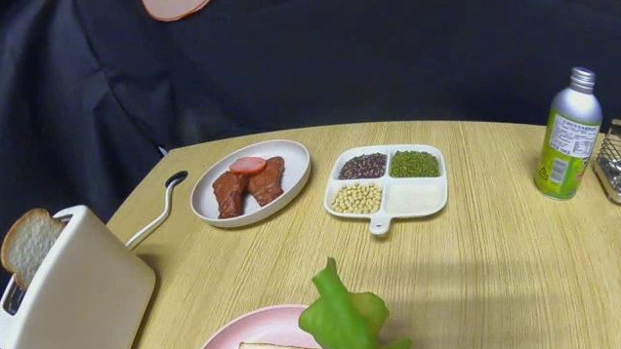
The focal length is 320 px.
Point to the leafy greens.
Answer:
[349, 332]

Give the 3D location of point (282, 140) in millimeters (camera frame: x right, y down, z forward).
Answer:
(-51, -71, 579)

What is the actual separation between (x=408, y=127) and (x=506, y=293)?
0.402m

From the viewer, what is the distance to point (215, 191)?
527mm

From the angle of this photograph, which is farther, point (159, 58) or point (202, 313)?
point (159, 58)

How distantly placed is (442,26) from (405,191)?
15.22 inches

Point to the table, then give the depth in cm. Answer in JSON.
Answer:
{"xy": [561, 298], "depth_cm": 21.6}

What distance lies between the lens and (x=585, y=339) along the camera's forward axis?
17.1 cm

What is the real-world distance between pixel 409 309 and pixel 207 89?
0.799m

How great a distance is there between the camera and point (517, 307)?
0.228 m

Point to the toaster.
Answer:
[78,303]

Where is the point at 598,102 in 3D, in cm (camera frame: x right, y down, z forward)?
(29.8, -12.1, 24.1)

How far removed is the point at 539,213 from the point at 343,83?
1.627 feet

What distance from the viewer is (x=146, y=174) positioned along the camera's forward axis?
99.3 cm

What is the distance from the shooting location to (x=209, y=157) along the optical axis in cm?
69.3

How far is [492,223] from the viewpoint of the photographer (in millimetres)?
323

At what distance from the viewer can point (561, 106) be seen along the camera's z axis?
265 mm

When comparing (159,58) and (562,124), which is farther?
(159,58)

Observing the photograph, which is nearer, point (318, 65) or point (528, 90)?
point (528, 90)

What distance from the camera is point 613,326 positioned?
166 millimetres
